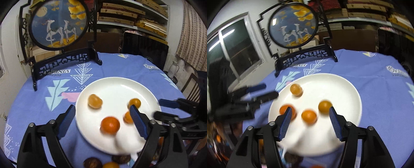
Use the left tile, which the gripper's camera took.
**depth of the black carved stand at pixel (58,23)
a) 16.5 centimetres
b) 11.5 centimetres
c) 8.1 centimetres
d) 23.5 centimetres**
d

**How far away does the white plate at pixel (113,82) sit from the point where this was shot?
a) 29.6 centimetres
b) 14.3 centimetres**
a

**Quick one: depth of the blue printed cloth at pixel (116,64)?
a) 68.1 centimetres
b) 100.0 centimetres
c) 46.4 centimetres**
c

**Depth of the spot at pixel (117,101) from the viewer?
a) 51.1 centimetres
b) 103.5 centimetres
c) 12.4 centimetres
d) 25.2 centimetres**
d

